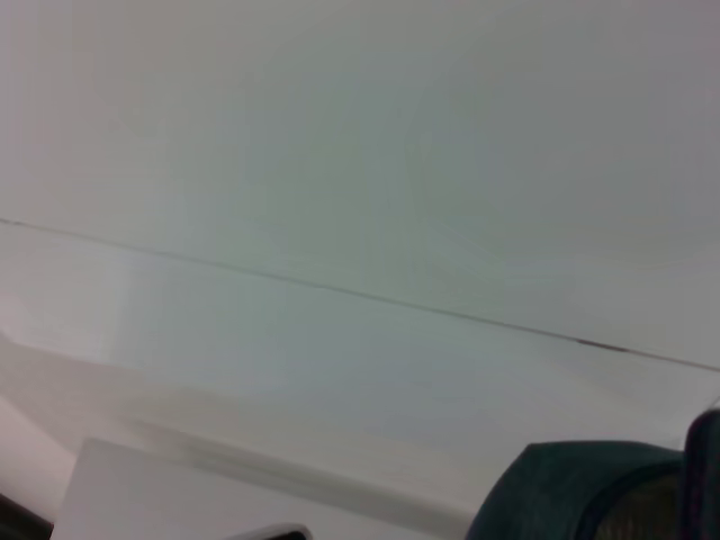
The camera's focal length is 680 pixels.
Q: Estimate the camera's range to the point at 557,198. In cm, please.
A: The point at 557,198 sits about 44.2 cm away.
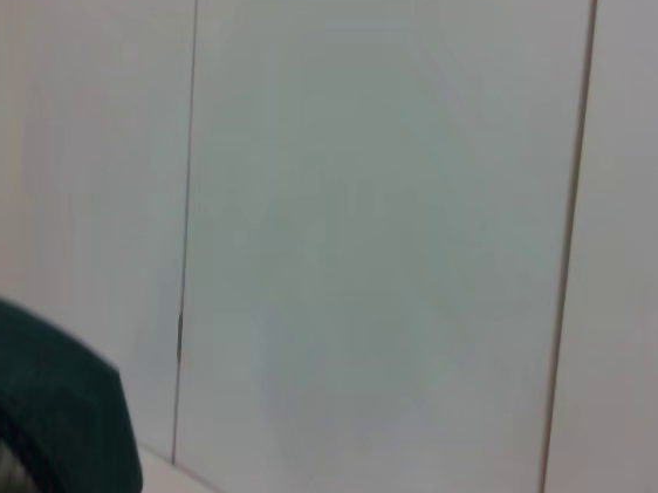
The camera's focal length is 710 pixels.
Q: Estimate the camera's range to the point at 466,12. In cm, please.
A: The point at 466,12 sits about 42.3 cm away.
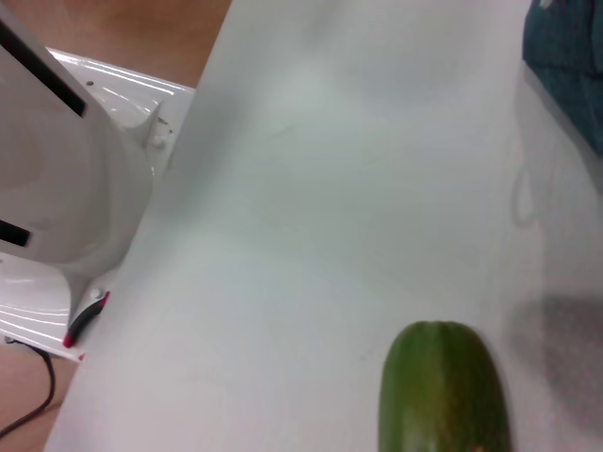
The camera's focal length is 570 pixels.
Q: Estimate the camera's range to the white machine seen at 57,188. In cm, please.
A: The white machine seen at 57,188 sits about 58.2 cm away.
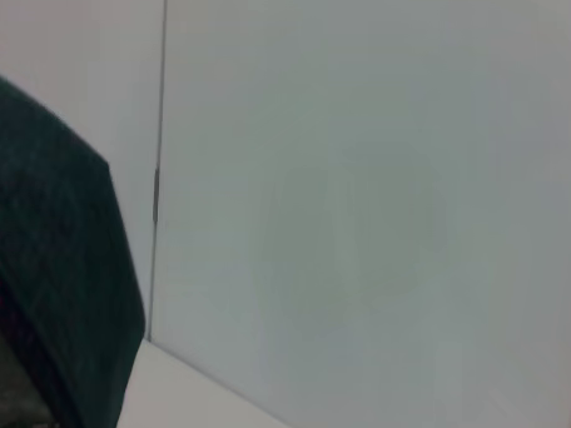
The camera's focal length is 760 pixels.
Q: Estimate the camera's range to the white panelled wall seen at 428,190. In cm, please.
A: The white panelled wall seen at 428,190 sits about 41.4 cm away.
